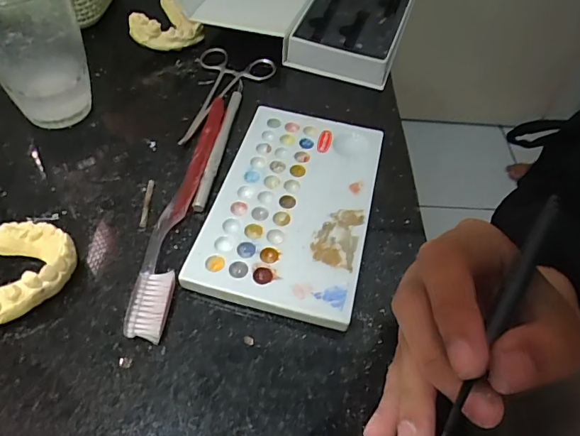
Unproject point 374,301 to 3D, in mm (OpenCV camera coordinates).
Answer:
(47, 46, 248)

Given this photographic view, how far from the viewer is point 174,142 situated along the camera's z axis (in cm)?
31.5

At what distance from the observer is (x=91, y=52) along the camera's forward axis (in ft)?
1.207

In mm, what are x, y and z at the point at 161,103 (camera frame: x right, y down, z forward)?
(-100, -89, 344)

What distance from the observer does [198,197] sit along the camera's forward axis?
27.8 cm

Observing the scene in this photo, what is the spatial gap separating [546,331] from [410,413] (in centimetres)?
5.3

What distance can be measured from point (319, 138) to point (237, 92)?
0.265 ft

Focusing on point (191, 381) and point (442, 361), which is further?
point (191, 381)

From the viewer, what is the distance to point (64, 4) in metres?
0.274

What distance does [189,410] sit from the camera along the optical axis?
20.8cm

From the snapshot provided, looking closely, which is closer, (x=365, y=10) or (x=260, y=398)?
(x=260, y=398)

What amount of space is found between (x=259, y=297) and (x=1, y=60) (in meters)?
0.209

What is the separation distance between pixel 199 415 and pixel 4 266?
0.139 metres

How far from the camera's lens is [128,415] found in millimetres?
205

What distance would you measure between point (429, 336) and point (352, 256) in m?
0.098

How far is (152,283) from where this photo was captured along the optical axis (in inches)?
9.24

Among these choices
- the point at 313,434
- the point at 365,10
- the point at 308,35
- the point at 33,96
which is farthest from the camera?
the point at 365,10

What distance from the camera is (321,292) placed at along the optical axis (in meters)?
0.237

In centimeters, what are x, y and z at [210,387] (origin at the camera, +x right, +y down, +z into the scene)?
(-3.9, 8.2, 21.5)

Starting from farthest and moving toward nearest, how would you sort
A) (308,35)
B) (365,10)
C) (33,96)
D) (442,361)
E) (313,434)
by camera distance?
(365,10)
(308,35)
(33,96)
(313,434)
(442,361)

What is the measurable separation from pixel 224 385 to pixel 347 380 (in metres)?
0.061

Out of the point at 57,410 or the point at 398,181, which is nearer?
the point at 57,410

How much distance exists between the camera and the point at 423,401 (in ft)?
0.498
